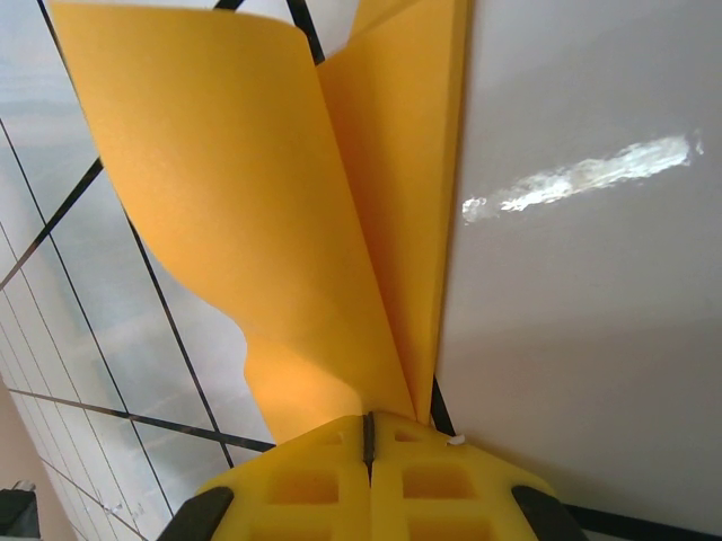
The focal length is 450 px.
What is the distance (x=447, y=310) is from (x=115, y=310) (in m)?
0.16

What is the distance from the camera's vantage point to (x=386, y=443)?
0.249ft

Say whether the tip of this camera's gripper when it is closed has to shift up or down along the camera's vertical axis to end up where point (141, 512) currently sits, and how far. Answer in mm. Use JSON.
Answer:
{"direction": "down", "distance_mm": 115}

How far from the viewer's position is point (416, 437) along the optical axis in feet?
0.26

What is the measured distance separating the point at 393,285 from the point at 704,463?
48mm

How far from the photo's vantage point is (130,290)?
0.16m

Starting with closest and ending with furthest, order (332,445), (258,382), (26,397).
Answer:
(332,445), (258,382), (26,397)

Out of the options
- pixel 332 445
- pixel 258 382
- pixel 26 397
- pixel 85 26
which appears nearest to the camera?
pixel 85 26

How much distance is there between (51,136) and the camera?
0.17 m

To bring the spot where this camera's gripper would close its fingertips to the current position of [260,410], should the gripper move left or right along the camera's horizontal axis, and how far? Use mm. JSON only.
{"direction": "left", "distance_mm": 31}

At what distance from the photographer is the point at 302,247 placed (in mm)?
64

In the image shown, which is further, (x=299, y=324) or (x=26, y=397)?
(x=26, y=397)

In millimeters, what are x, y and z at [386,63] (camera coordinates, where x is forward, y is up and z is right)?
(63, 30, 4)

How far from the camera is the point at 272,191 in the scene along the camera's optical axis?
6.1cm

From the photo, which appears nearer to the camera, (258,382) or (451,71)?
(451,71)

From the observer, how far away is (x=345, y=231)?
0.224ft

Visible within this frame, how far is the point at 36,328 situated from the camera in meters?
0.31

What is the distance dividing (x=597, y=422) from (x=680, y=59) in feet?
0.15

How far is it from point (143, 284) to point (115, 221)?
0.077 ft

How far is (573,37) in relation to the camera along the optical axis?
0.159 feet

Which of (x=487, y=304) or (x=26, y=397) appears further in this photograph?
(x=26, y=397)

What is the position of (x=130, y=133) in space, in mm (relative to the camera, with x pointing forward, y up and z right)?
(57, 18, -30)

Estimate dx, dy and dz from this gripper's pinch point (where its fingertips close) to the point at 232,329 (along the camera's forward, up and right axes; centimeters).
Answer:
(2.9, 2.0, -3.7)

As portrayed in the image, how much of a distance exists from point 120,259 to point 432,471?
0.14m

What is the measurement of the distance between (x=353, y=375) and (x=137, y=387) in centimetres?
15.9

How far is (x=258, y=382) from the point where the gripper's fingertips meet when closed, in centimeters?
3.4

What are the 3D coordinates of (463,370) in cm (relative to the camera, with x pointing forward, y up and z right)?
(7.4, -1.6, 1.7)
